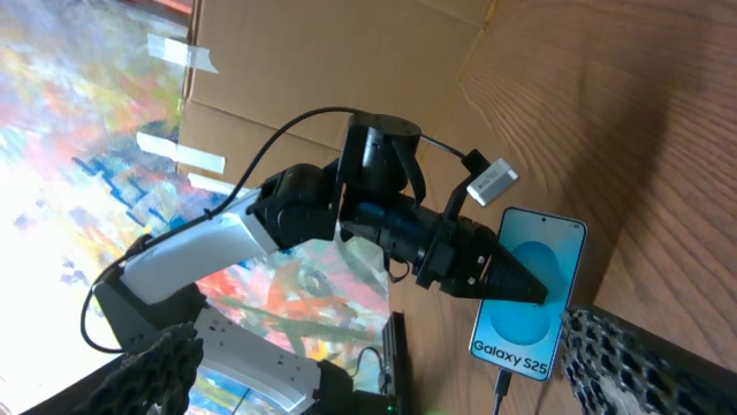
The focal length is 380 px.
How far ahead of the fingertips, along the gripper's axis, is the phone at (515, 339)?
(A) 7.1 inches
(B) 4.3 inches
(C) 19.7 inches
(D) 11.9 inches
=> (A)
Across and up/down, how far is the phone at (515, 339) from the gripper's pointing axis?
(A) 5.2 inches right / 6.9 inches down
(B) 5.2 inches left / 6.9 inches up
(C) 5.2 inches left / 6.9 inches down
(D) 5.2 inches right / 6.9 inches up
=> (A)
